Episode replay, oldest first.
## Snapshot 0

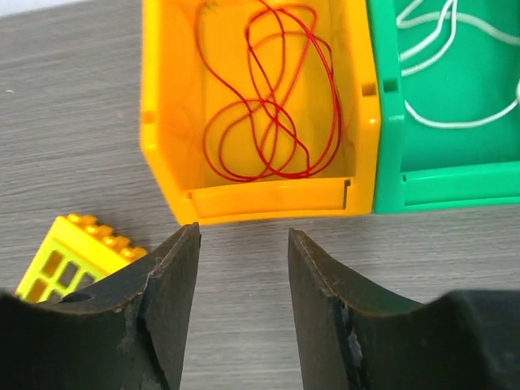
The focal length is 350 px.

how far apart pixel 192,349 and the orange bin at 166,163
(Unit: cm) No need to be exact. About 14 cm
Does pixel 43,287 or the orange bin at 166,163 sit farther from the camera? Pixel 43,287
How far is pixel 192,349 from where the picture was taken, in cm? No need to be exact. About 24 cm
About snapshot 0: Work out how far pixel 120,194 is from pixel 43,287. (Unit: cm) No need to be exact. About 8 cm
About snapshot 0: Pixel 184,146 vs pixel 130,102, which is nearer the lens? Pixel 184,146
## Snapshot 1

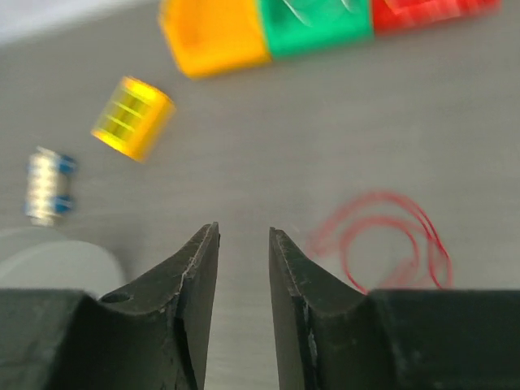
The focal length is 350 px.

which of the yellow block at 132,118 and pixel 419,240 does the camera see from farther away The yellow block at 132,118
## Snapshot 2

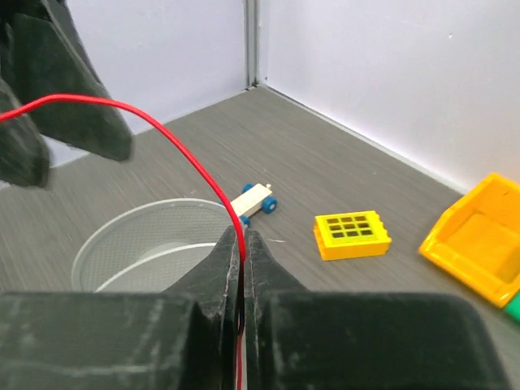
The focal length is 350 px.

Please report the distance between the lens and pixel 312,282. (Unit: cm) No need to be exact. About 50 cm
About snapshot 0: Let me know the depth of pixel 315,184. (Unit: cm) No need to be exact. About 20 cm
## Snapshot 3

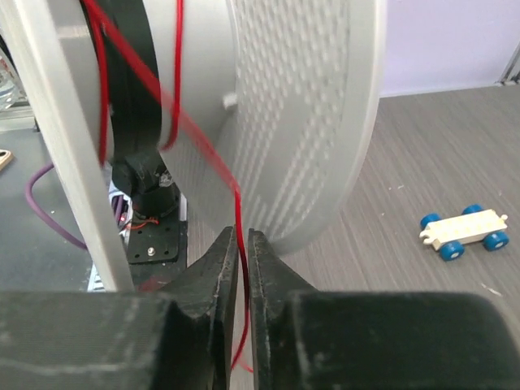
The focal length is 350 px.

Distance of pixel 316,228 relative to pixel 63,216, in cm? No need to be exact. About 52 cm
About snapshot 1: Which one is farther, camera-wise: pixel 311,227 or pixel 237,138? Pixel 237,138
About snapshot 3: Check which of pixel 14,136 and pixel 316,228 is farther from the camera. Pixel 14,136
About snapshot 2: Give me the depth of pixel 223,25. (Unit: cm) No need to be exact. About 86 cm
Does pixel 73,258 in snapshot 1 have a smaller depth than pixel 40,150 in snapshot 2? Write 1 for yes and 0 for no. 0
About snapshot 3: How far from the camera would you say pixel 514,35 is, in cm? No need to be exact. About 74 cm
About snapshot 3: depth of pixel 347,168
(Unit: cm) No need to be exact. About 9 cm
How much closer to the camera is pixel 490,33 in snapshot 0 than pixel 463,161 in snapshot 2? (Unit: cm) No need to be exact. 41 cm
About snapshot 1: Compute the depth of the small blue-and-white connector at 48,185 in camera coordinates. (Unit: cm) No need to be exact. About 51 cm
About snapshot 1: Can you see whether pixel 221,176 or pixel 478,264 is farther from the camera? Pixel 221,176
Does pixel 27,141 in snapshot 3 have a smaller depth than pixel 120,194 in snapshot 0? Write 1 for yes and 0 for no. 0
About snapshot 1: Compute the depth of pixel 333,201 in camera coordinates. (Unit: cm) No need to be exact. About 39 cm
